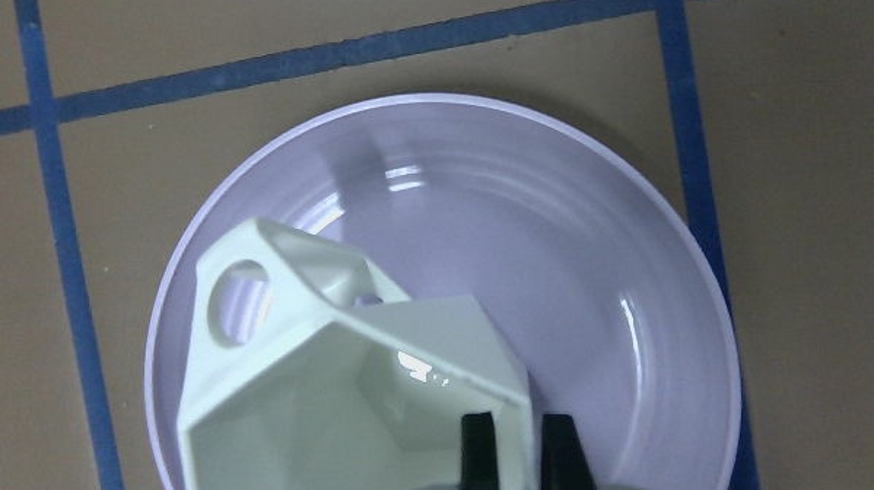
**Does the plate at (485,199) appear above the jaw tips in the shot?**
Yes

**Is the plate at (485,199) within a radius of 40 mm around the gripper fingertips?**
No

